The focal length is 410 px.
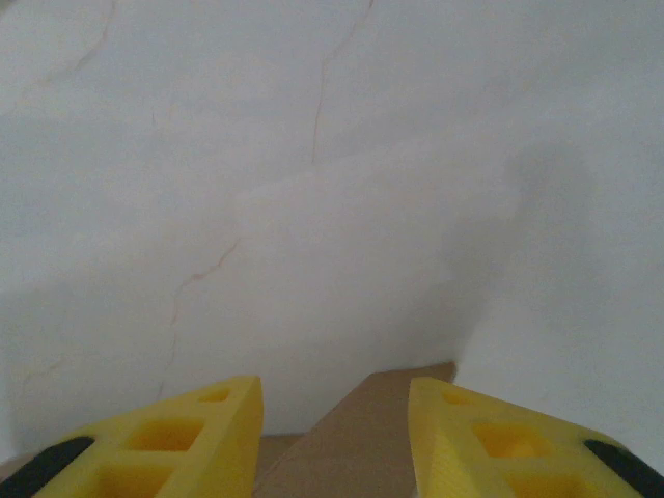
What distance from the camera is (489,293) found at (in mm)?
186

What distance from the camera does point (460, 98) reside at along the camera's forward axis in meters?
0.179

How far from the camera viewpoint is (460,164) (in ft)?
0.600

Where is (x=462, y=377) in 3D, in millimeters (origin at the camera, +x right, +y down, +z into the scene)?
(64, 62, 198)

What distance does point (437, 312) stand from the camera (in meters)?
0.198

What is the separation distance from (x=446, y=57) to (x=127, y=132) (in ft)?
0.690

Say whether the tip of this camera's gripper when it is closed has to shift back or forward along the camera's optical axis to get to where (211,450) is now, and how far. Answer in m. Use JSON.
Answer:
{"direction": "back", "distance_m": 0.033}

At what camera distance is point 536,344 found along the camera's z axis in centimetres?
18.1

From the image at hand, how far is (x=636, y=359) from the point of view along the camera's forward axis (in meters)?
0.165

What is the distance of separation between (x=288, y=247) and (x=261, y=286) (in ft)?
0.104

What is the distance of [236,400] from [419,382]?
3.8 centimetres

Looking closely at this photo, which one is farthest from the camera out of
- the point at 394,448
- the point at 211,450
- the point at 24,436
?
the point at 24,436

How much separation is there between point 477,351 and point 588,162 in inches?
3.73

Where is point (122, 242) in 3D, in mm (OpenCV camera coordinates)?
(-149, -5, 292)

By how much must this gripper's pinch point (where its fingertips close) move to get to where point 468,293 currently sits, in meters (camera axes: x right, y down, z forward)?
(0.063, -0.013, 0.096)

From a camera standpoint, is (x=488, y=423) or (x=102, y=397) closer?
(x=488, y=423)

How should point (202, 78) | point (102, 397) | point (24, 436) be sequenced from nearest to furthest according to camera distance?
point (202, 78)
point (102, 397)
point (24, 436)

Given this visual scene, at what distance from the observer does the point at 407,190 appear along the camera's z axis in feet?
0.641

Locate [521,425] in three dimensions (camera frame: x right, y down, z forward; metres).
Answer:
(0.033, 0.030, 0.069)

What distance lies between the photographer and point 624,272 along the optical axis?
162 mm

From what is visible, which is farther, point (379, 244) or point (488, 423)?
point (379, 244)

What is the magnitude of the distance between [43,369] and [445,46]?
41.7 cm

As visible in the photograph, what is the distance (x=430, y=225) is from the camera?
193mm

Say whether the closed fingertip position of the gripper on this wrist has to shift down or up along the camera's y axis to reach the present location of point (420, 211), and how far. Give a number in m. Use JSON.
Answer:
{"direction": "up", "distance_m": 0.052}

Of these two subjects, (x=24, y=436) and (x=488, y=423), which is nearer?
(x=488, y=423)

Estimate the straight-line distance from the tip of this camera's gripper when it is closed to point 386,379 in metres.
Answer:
0.121
